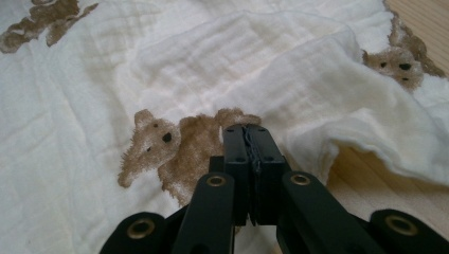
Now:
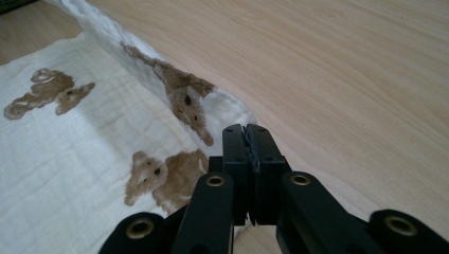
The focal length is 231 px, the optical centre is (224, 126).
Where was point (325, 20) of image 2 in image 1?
out of view
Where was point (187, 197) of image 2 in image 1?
hidden
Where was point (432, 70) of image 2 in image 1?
out of view
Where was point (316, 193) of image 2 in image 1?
on the gripper
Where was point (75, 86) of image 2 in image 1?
[80, 13]
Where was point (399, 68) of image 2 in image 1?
out of view
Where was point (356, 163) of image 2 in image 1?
out of view
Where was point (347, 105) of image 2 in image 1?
out of view
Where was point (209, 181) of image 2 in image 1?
on the gripper
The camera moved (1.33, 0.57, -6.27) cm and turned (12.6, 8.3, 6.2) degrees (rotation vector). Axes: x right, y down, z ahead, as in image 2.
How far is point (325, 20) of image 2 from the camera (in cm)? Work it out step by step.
Same point in image 1: out of view, so can't triangulate
Estimated depth ≈ 26.5 cm
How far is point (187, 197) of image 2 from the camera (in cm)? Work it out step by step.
Same point in image 1: hidden, so can't triangulate
Estimated depth ≈ 15.8 cm
